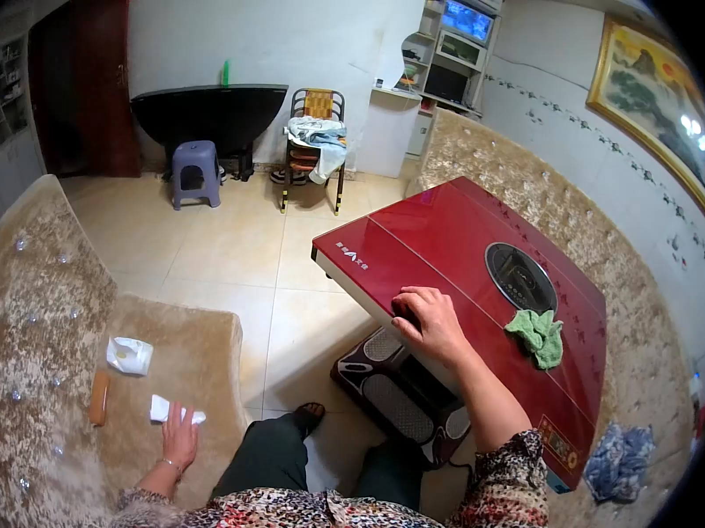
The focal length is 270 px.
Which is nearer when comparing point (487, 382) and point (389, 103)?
point (487, 382)

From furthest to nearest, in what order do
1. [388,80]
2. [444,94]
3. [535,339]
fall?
[444,94], [388,80], [535,339]

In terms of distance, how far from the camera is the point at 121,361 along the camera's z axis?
19.33 inches

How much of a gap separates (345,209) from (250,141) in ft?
2.915

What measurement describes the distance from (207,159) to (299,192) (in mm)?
720

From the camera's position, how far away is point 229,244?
143.3 cm

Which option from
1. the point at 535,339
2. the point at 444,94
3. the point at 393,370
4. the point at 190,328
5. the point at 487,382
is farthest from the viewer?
the point at 444,94

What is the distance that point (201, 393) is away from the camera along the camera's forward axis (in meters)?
0.553

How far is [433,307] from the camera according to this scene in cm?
42.3

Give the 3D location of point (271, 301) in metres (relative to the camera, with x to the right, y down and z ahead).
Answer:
(-0.375, 0.179, 1.226)

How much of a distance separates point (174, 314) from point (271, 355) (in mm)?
465

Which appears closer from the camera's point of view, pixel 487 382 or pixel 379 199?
pixel 487 382

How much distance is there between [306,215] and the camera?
1727 mm

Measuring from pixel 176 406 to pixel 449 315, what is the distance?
2.145 ft

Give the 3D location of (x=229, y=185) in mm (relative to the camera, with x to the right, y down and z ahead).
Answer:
(-905, -594, 1815)

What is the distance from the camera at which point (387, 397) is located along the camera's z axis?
0.929 meters

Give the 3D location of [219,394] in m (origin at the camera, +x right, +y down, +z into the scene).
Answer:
(-0.327, 0.333, 0.568)

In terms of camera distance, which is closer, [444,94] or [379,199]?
[379,199]

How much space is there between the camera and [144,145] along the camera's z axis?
1.532 meters

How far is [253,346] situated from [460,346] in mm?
911

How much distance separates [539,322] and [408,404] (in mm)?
610

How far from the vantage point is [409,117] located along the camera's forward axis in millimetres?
1964

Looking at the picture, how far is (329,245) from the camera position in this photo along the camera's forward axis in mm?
548
